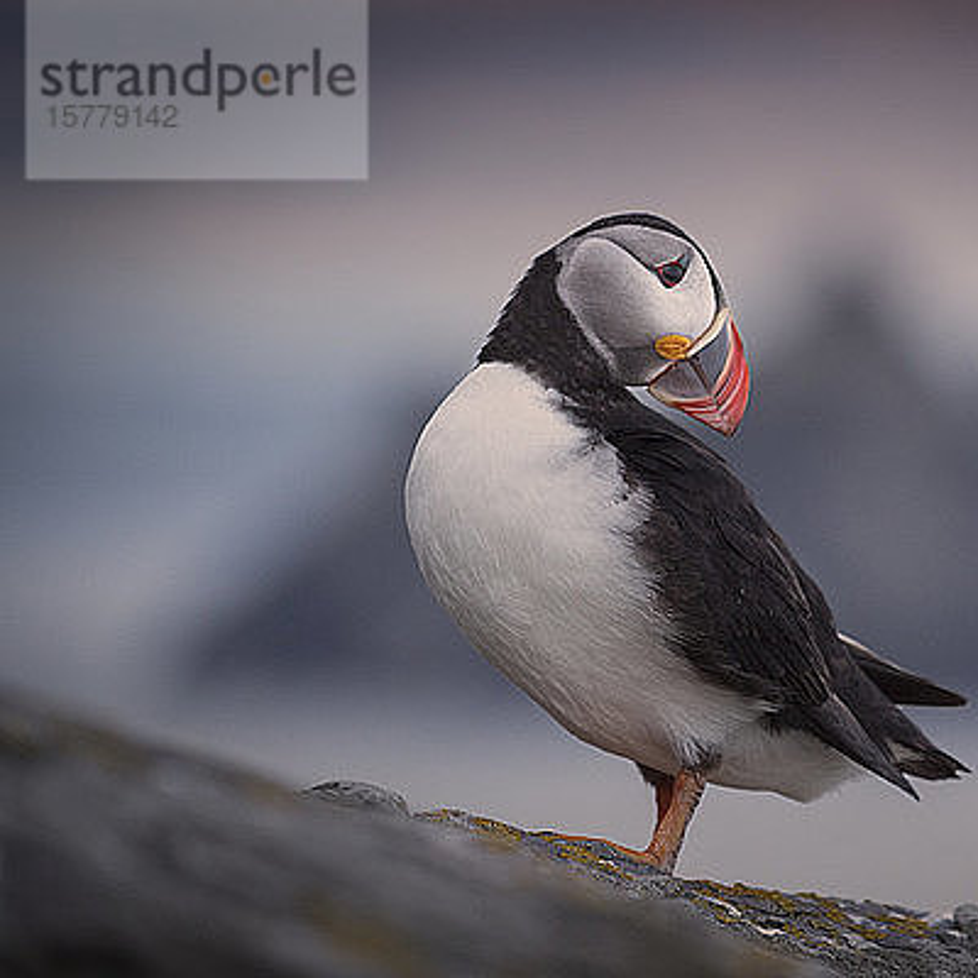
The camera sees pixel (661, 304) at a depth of 897 mm.
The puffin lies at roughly 856 mm from the camera.
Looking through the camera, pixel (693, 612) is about 861 mm away.
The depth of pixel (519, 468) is 854 mm.
